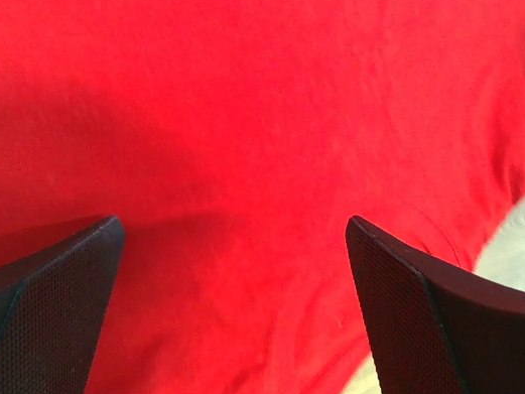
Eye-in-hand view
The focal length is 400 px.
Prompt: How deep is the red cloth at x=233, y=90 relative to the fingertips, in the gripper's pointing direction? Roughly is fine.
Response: around 6 cm

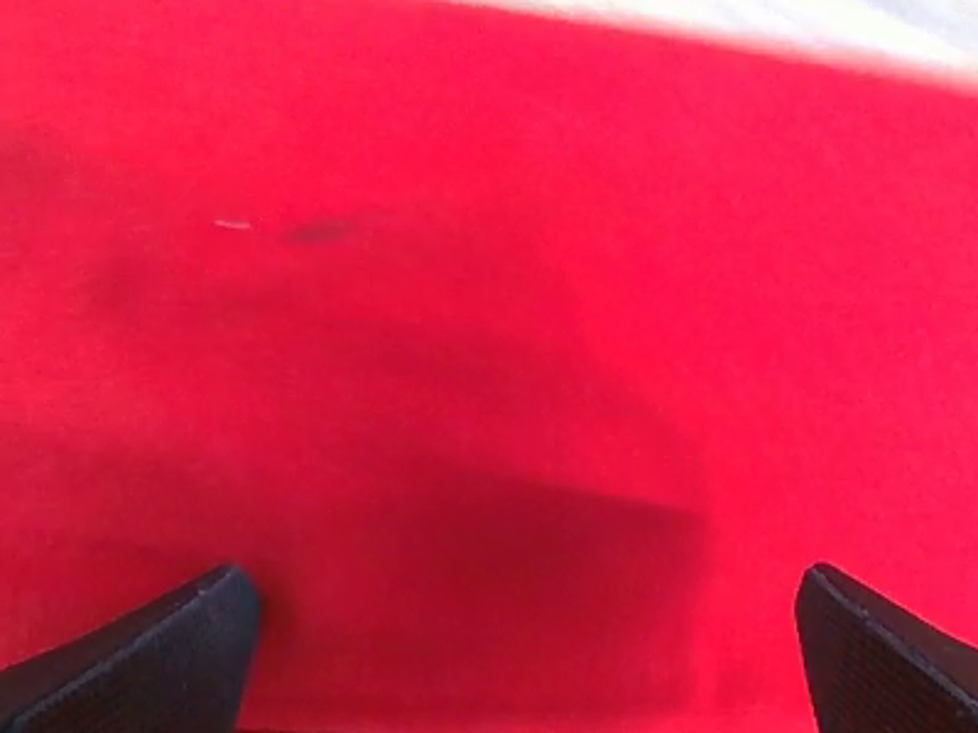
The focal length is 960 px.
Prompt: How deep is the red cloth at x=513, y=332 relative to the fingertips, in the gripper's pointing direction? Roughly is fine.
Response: around 3 cm

